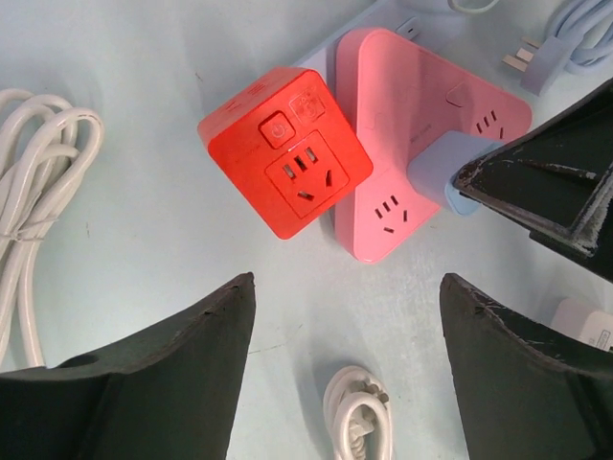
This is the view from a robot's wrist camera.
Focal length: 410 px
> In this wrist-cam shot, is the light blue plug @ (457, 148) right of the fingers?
yes
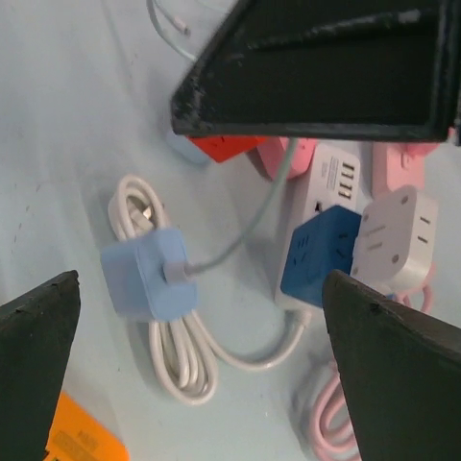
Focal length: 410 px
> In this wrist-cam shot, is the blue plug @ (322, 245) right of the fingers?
yes
